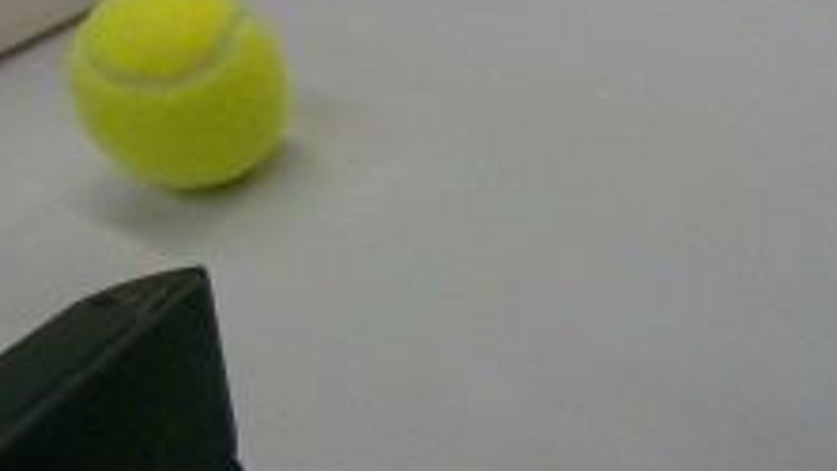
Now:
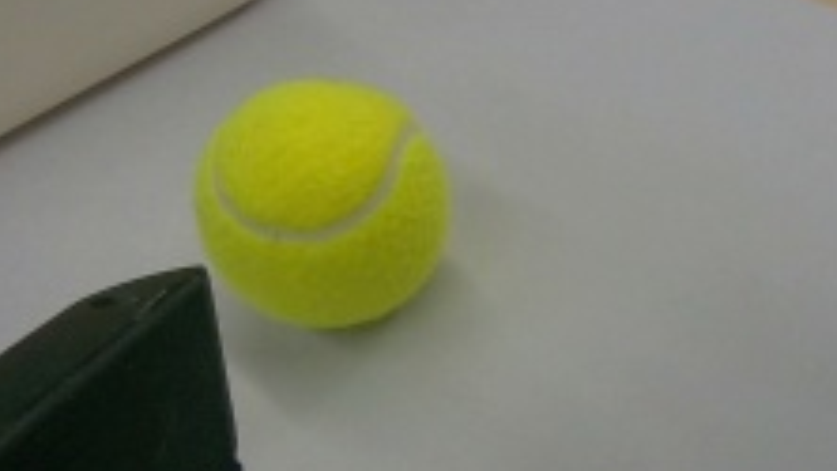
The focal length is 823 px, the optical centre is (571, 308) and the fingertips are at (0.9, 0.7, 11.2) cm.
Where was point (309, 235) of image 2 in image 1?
[166, 84]
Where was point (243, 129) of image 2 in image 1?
[105, 11]
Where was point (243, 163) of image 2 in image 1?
[106, 34]
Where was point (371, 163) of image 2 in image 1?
[213, 28]
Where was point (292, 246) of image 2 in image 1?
[152, 94]
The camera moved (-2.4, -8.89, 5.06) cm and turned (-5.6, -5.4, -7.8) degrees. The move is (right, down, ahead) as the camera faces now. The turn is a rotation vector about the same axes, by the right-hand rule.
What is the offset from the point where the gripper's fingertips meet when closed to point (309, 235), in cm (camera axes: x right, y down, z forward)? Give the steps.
Same point in image 1: (166, 84)
Lens distortion: small
With the camera's turn undone = (166, 84) rotated by (5.6, 5.4, 7.8) degrees = (285, -42)
Disparity in y = -42 - 235 = -277 px
Pixels from centre = -42 - 308 = -350 px
Depth = (focal length * move down - pixels from centre * move ahead) / disparity = (823 * (-8.89) - (-350) * 5.06) / (-277) = (-7316.47 - (-1771)) / (-277) = -5545.47 / (-277) = 20.0 cm
Right of the camera = (x - centre x) * depth / focal length = (309 - 571) * 20.0 / 823 = -6.4 cm
Down from the camera = (y - centre y) * depth / focal length = (235 - 308) * 20.0 / 823 = -1.8 cm
Offset = (right, down, depth) - fingertips = (-6.4, -1.8, 20.0) - (0.9, 0.7, 11.2) = (-7.3, -2.5, 8.8) cm
Would closing now pinch that exact spot? no
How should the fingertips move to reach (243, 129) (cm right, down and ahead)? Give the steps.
Same point in image 1: (105, 11)
Lens distortion: small
With the camera's turn undone = (105, 11) rotated by (5.6, 5.4, 7.8) degrees = (234, -124)
Disparity in y = -124 - 129 = -253 px
Pixels from centre = -124 - 308 = -432 px
Depth = (focal length * move down - pixels from centre * move ahead) / disparity = (823 * (-8.89) - (-432) * 5.06) / (-253) = (-7316.47 - (-2185.92)) / (-253) = -5130.55 / (-253) = 20.3 cm
Right of the camera = (x - centre x) * depth / focal length = (243 - 571) * 20.3 / 823 = -8.1 cm
Down from the camera = (y - centre y) * depth / focal length = (129 - 308) * 20.3 / 823 = -4.4 cm
Offset = (right, down, depth) - fingertips = (-8.1, -4.4, 20.3) - (0.9, 0.7, 11.2) = (-9.0, -5.1, 9.1) cm
Would closing now pinch that exact spot? no
